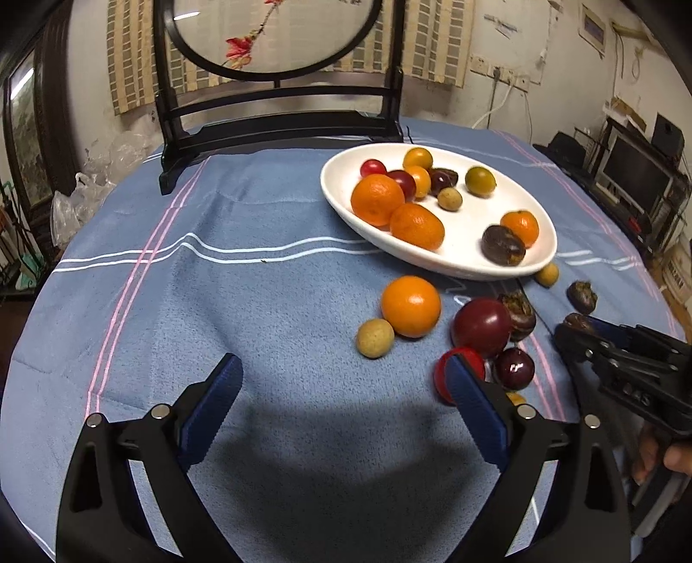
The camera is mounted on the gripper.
Q1. Give me the range from the camera to the glossy white plate located at (467, 225).
(A) 14.4 cm (B) 24.8 cm
A1. (B) 24.8 cm

Q2. What's the distance from my viewpoint to the spot at pixel (187, 81)?
(A) 59.8 cm (B) 27.9 cm (C) 87.5 cm (D) 40.8 cm
A2. (A) 59.8 cm

Q3. Please report the distance between the lens and the spot at pixel (290, 114).
(A) 32.8 cm (B) 69.3 cm
A3. (A) 32.8 cm

